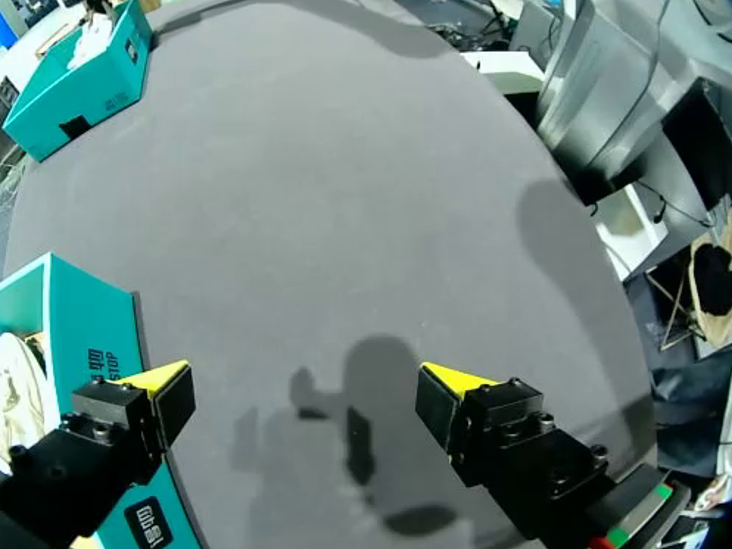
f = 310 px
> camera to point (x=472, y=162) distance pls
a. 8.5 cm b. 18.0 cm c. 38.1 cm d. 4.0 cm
c
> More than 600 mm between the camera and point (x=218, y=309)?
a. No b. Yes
a
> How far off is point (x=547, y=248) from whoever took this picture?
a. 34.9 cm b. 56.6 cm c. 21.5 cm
a
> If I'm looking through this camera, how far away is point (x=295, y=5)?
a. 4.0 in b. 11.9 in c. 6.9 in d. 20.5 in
d
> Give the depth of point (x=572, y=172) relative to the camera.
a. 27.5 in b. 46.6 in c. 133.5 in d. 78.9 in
a
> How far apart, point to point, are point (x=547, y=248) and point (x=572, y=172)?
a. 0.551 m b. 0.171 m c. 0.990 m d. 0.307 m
a
